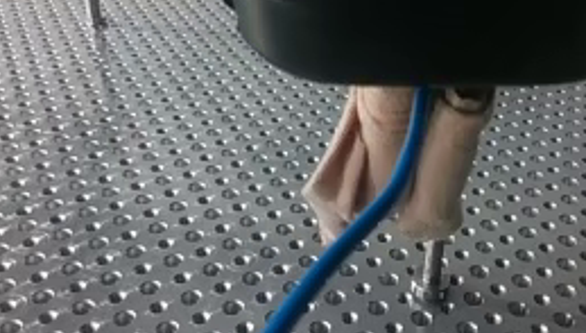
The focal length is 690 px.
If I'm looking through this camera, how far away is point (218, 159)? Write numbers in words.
Forty-two centimetres.
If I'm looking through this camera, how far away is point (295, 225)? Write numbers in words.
Thirty-six centimetres.
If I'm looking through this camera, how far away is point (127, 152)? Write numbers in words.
Forty-three centimetres.
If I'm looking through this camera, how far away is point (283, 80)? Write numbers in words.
Fifty-two centimetres.
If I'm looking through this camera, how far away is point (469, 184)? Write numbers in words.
Thirty-nine centimetres.
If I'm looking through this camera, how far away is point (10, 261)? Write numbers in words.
Thirty-four centimetres.
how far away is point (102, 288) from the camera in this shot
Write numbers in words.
Thirty-two centimetres.
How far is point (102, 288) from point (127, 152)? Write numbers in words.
Twelve centimetres.
